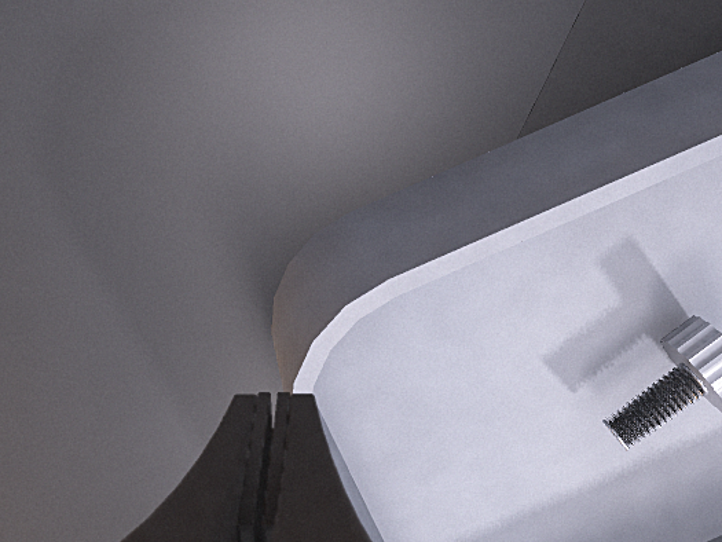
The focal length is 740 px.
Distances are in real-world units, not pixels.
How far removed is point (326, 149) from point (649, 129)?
10.4cm

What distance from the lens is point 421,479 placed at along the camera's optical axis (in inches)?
12.40

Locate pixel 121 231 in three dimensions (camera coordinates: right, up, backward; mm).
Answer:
(-82, 13, -250)

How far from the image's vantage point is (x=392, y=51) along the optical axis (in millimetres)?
246

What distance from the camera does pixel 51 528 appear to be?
11.44 inches

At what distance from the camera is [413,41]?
246 mm

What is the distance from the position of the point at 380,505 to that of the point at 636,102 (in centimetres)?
19.0

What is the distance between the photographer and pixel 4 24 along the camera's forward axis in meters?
0.218

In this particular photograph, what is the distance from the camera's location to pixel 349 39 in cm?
24.1

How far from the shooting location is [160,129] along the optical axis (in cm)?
24.0

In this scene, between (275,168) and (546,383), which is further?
(546,383)

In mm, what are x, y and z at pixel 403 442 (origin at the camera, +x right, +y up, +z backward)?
(18, -71, -305)

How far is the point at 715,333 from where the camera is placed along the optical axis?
284 millimetres

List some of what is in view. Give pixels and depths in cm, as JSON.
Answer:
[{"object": "bolt", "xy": [692, 378], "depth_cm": 29.3}, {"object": "bin", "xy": [556, 351], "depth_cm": 30.3}]

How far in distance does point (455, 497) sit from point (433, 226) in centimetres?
14.8

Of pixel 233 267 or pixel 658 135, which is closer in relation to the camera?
pixel 658 135

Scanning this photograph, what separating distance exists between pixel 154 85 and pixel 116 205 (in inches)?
1.67
